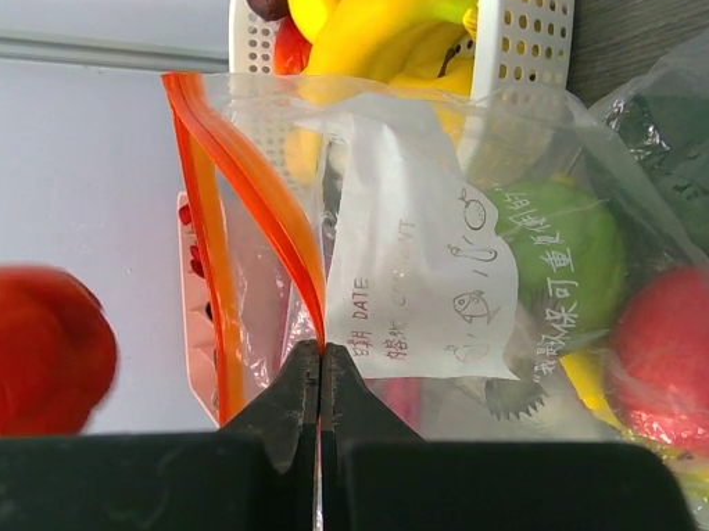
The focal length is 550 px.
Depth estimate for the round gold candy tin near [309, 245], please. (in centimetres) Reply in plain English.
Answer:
I can't answer that: there isn't a round gold candy tin in the photo.
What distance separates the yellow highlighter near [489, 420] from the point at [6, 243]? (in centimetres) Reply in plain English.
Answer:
I don't see any yellow highlighter in this image.
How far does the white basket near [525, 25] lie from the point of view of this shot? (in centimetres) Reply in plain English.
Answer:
Roughly 26.1 cm.
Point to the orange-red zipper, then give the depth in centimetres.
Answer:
[243, 165], 15.0 cm
